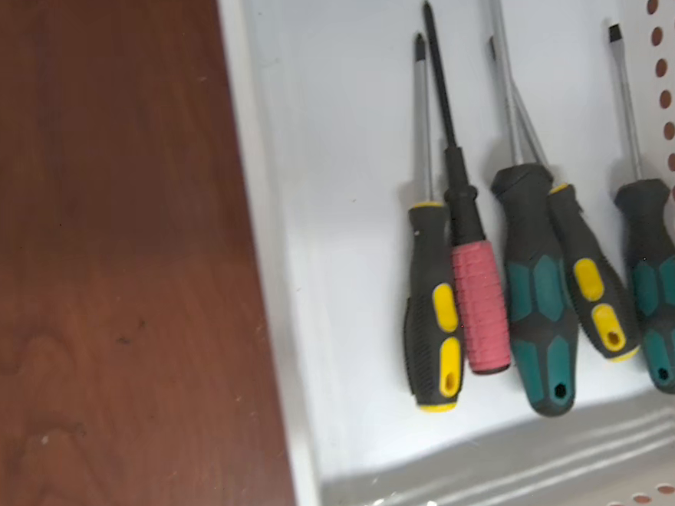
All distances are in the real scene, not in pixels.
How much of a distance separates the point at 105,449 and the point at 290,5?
0.186 metres

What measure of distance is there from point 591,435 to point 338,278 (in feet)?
0.489

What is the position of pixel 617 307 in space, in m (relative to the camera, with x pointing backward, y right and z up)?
(-0.219, 0.130, -0.024)

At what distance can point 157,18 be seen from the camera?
0.763 feet

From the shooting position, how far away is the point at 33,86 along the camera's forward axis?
229mm

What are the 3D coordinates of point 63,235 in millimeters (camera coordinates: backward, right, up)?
(-227, -102, 6)

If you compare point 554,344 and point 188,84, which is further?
point 188,84

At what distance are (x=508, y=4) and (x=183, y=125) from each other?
6.29 inches

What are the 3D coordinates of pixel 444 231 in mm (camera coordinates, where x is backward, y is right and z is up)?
(-223, 48, 8)

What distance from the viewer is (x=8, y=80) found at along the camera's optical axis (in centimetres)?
22.8

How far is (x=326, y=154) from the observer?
0.234m

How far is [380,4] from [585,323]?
0.554 ft

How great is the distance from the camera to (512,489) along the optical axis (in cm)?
23.7

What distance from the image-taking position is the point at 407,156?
238 millimetres

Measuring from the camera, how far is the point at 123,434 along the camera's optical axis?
226mm

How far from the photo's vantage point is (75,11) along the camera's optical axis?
23.1cm

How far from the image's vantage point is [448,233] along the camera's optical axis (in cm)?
22.5

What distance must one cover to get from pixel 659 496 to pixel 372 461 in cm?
13.9

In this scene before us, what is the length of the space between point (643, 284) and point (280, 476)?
18.6 cm
